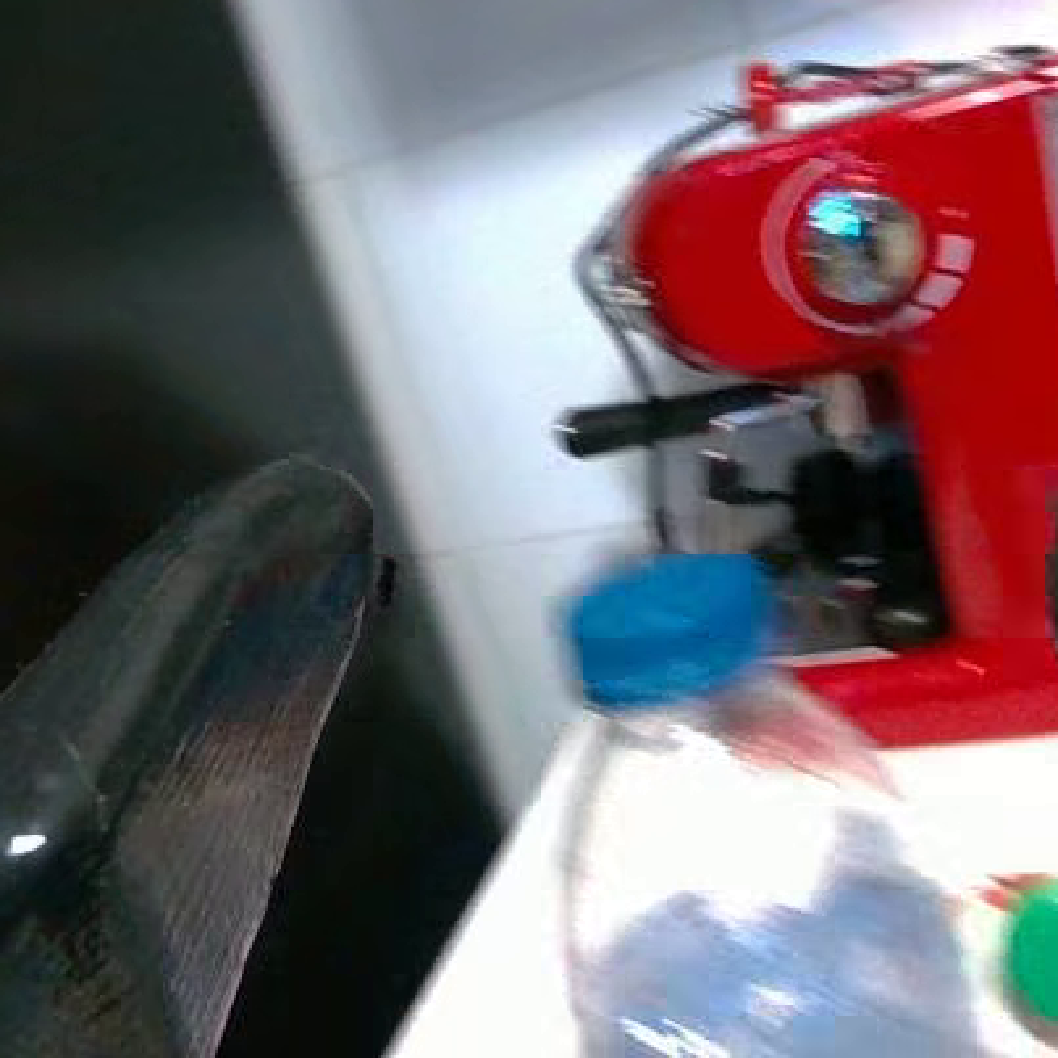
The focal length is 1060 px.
What width must the gripper clear to close on the blue cap?
2.9 centimeters
Let me know the depth of the bottle seen at (686,901).
13.3 centimeters
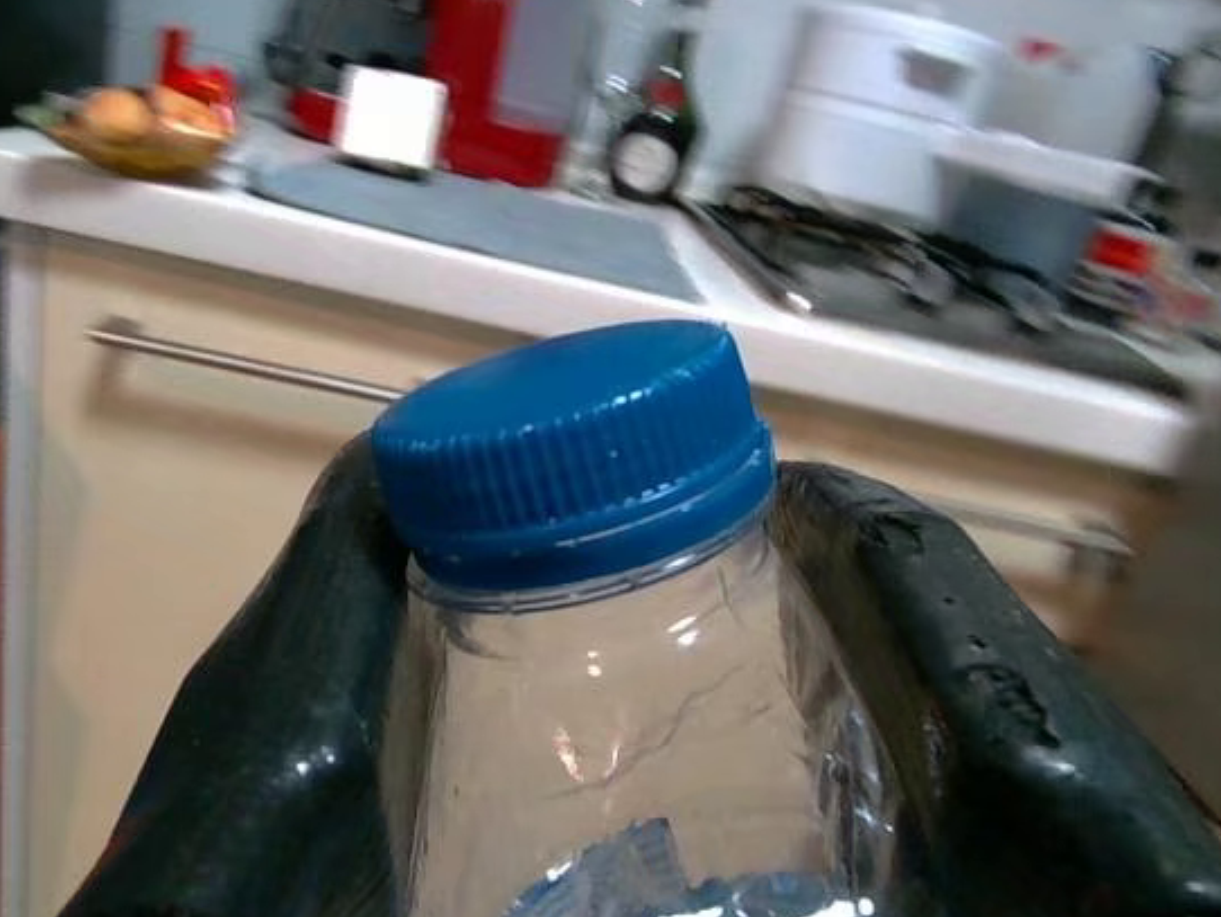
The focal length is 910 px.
Let me know the depth of the bottle seen at (652,149).
89.6 centimeters
